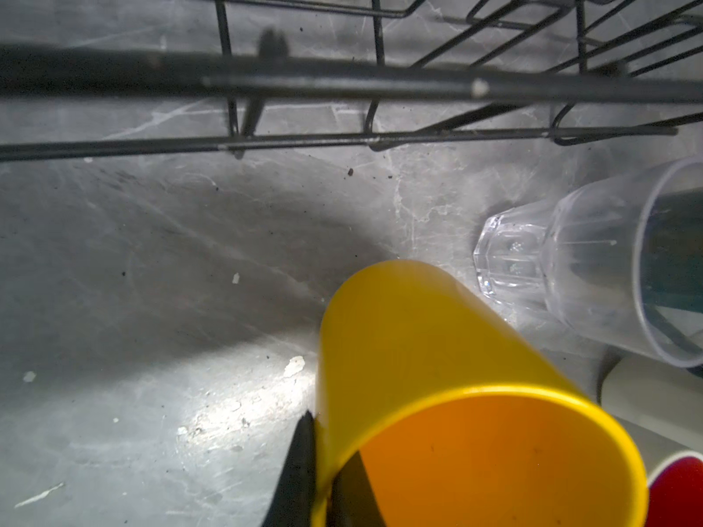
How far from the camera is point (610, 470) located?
77 millimetres

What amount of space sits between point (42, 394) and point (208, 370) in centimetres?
7.0

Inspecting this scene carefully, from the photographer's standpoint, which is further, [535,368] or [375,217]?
[375,217]

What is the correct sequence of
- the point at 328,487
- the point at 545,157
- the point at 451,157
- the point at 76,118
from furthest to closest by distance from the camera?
1. the point at 545,157
2. the point at 451,157
3. the point at 76,118
4. the point at 328,487

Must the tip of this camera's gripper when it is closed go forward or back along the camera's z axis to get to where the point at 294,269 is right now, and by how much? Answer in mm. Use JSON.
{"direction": "forward", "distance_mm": 69}

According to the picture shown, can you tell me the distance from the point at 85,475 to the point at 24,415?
3.8 cm

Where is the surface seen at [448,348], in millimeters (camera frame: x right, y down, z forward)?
(23, 20, 75)

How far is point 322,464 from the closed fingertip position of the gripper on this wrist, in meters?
0.026

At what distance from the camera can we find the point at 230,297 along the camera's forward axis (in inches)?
5.87

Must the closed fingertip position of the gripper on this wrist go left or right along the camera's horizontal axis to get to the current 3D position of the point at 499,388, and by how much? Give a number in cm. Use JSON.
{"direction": "right", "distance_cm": 3.9}

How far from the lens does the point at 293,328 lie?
6.40 inches

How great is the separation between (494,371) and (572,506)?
0.205 feet

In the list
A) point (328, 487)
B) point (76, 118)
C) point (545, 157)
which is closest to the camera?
point (328, 487)

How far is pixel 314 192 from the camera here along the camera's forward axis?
16.4 centimetres

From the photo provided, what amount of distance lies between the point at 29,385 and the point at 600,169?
0.382 m

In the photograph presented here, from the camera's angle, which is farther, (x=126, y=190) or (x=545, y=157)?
(x=545, y=157)

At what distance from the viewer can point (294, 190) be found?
0.524ft

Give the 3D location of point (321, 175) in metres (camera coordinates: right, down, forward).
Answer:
(-0.018, -0.046, 0.165)

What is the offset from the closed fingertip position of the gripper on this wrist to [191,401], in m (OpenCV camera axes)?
(-0.073, 0.014, 0.051)

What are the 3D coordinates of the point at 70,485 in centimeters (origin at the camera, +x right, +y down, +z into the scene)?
(-13.2, 9.7, 12.5)

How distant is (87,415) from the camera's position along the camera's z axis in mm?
127

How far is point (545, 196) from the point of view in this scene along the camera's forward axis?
230mm

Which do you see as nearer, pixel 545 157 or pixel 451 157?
pixel 451 157

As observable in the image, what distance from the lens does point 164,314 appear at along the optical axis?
0.138 m

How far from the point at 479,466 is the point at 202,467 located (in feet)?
0.437

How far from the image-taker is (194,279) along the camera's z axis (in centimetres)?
14.2
